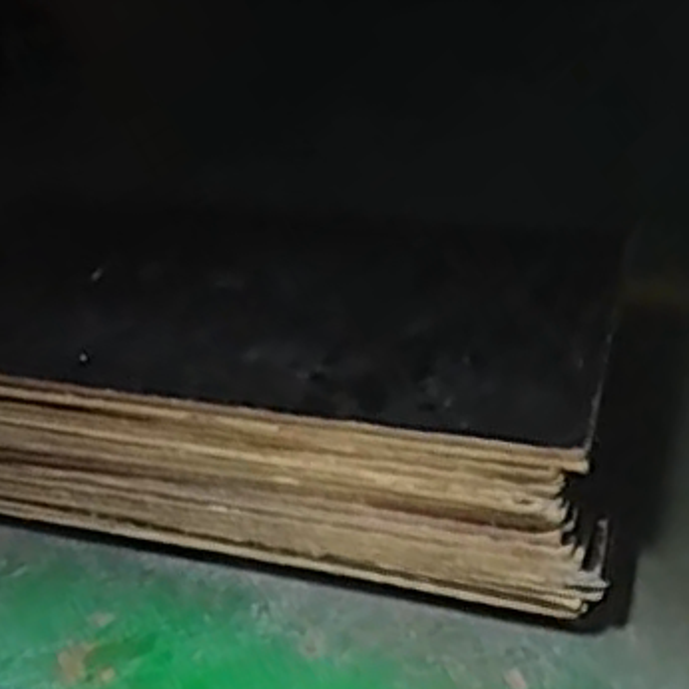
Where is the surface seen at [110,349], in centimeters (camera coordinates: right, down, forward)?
(-36.0, 0.8, 173.2)

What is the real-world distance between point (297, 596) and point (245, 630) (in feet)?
0.335

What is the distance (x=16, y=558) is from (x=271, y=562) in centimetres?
45.8

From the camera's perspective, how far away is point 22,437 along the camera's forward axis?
1717 millimetres

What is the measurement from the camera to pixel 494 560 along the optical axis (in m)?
1.621

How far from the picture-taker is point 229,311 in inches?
75.76

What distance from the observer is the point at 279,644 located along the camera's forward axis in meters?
1.748

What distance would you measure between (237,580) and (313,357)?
15.41 inches

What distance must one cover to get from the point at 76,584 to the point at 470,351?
0.743m

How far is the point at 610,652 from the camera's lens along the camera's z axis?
1693mm

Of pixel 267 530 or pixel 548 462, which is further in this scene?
pixel 267 530

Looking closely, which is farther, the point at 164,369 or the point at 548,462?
the point at 164,369

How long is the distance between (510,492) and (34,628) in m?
0.794

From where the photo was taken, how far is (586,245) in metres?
1.774

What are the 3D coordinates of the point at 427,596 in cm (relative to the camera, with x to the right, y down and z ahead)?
(12.6, 38.4, 172.7)

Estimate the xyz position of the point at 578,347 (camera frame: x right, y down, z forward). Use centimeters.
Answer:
(33.5, 0.5, 165.7)

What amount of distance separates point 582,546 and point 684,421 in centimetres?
69.2

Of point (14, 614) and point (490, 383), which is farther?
point (14, 614)

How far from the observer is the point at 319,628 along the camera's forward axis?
1762 millimetres

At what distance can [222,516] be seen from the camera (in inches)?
67.99

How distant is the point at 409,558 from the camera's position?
1.665 metres
